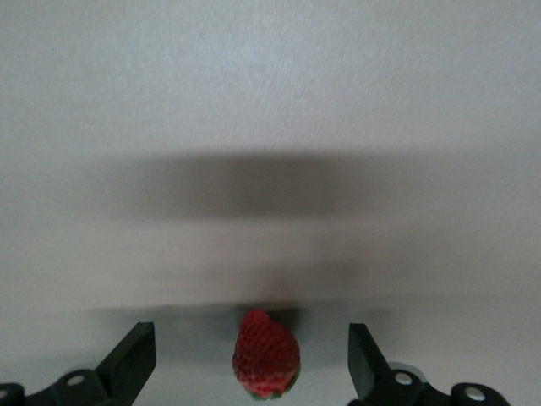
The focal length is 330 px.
Check: the surface at 256,345 nearer than 58 millimeters to camera?
(a) Yes
(b) No
b
How far is the surface at 522,145 from where the picture was taken?
(a) 141 millimeters
(b) 533 millimeters
(c) 275 millimeters
a
Depth of the surface at 497,307 from the viewer?
(a) 101 millimeters
(b) 256 millimeters
(c) 161 millimeters
(d) 407 millimeters
c
I'd like to know the distance between the surface at 497,307 and the surface at 135,126.
(a) 373 millimeters
(b) 190 millimeters
b
Please report the distance between the lens and the surface at 19,257.
(a) 96 millimeters
(b) 153 millimeters
(c) 38 millimeters
(d) 60 millimeters
b
